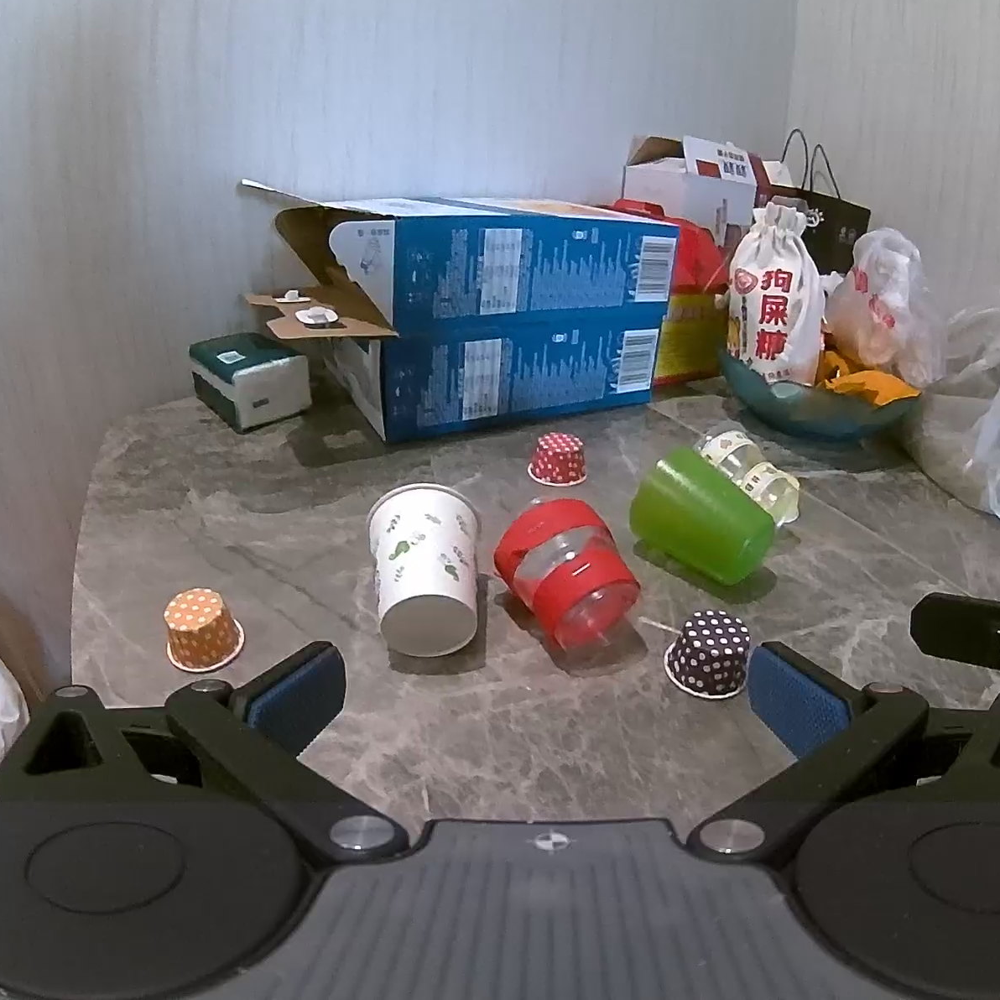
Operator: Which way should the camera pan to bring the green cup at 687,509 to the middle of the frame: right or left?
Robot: right
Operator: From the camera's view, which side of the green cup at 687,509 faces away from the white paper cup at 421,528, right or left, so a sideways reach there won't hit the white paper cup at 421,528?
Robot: right
